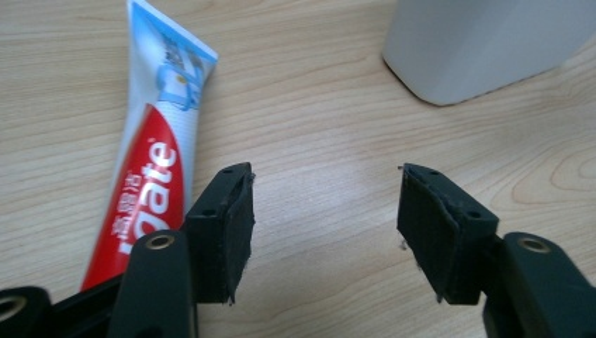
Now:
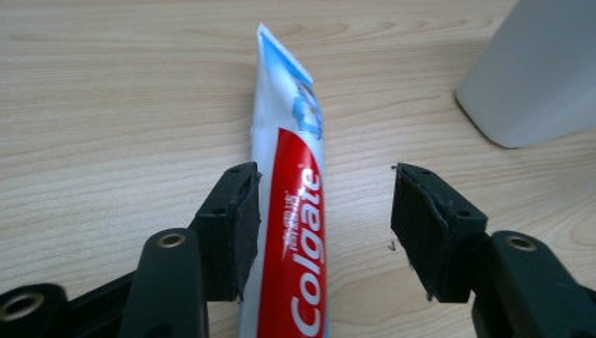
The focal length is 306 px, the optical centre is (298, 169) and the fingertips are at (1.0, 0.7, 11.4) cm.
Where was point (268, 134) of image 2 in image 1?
[138, 114]
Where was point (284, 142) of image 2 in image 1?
[144, 119]
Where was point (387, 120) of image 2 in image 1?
[301, 89]
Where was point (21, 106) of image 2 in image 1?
out of view
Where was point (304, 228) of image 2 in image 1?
[142, 212]
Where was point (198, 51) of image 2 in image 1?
[90, 38]
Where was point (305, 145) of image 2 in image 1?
[161, 117]
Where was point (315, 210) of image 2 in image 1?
[162, 189]
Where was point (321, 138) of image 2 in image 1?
[189, 109]
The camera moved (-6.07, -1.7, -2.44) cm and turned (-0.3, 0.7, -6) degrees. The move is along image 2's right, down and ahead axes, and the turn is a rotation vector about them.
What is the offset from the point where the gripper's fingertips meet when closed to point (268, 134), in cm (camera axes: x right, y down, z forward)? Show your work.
In image 1: (138, 114)
Lens distortion: small
With the camera's turn undone = (138, 114) rotated by (0.3, -0.7, 6) degrees = (140, 95)
Disparity in x = 140 − 268 = -128 px
Pixels from centre = 140 − 298 = -158 px
Depth = (focal length × move right − pixels from centre × move ahead) / disparity = (306 × (-6.07) − (-158) × (-2.44)) / (-128) = (-1857.42 − 385.52) / (-128) = -2242.94 / (-128) = 17.5 cm
Right of the camera = (x − centre x) × depth / focal length = (268 − 298) × 17.5 / 306 = -1.7 cm
Down from the camera = (y − centre y) × depth / focal length = (134 − 169) × 17.5 / 306 = -2.0 cm
From the fingertips = (right, down, depth) − fingertips = (-1.7, -2.0, 17.5) − (1.0, 0.7, 11.4) = (-2.7, -2.7, 6.1) cm
Would the fingertips close on that exact spot? no
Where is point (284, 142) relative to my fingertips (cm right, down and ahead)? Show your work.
In image 1: (144, 119)
Lens distortion: small
With the camera's turn undone = (144, 119) rotated by (0.3, -0.7, 6) degrees = (145, 101)
Disparity in x = 145 − 284 = -139 px
Pixels from centre = 145 − 298 = -153 px
Depth = (focal length × move right − pixels from centre × move ahead) / disparity = (306 × (-6.07) − (-153) × (-2.44)) / (-139) = (-1857.42 − 373.32) / (-139) = -2230.74 / (-139) = 16.0 cm
Right of the camera = (x − centre x) × depth / focal length = (284 − 298) × 16.0 / 306 = -0.7 cm
Down from the camera = (y − centre y) × depth / focal length = (142 − 169) × 16.0 / 306 = -1.4 cm
From the fingertips = (right, down, depth) − fingertips = (-0.7, -1.4, 16.0) − (1.0, 0.7, 11.4) = (-1.7, -2.1, 4.6) cm
Would the fingertips close on that exact spot? no
